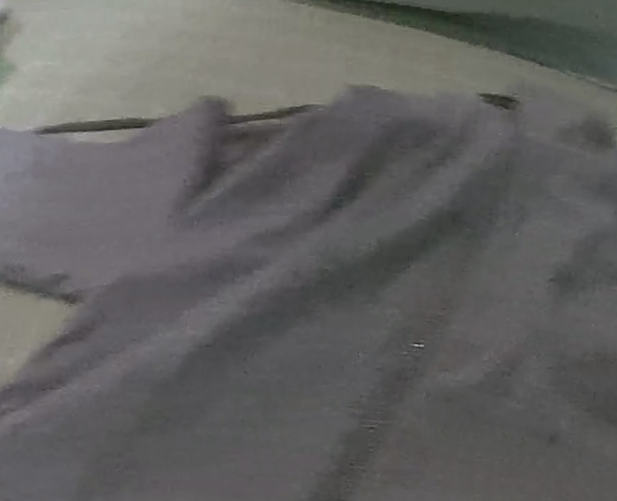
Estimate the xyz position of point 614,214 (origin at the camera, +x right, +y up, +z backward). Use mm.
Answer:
(191, 29, -407)

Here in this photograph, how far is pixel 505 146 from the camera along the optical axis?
40.1cm

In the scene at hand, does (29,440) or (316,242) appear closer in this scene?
(29,440)

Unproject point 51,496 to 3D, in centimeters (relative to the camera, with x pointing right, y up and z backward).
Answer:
(-10.0, -9.5, -24.7)

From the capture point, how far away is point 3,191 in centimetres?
39.6

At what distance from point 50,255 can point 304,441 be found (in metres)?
0.177

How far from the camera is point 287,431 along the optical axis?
0.941ft

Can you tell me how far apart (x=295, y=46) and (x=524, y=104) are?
0.208m

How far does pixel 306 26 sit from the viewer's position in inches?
23.80

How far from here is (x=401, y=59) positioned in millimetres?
583

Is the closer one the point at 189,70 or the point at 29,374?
the point at 29,374

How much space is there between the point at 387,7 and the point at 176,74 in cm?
23.9

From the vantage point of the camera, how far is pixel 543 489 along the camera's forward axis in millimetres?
291

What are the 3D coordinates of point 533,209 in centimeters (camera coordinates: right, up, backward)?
(13.0, 2.7, -39.1)

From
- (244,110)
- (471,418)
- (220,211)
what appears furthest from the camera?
(244,110)

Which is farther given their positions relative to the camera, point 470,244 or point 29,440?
point 470,244

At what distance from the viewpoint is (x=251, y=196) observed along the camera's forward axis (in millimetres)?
354

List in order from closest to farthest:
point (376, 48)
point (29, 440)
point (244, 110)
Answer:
1. point (29, 440)
2. point (244, 110)
3. point (376, 48)

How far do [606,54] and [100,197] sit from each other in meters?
0.510

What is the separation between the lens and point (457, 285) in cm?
35.0

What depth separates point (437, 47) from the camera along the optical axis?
0.615 metres

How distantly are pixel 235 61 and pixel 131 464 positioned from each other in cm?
36.8

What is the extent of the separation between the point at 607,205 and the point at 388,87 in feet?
0.675
